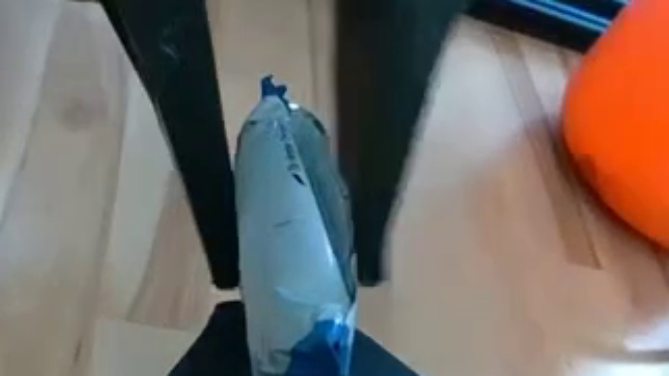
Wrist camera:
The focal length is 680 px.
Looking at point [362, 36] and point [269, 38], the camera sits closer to point [362, 36].
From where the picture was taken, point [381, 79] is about 12.3 cm away.
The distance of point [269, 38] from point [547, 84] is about 20.7 cm.
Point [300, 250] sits 9.3 cm from the camera.
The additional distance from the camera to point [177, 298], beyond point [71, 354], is 3.4 cm.
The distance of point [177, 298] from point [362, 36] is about 16.2 cm.
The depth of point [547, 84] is 49.3 cm.
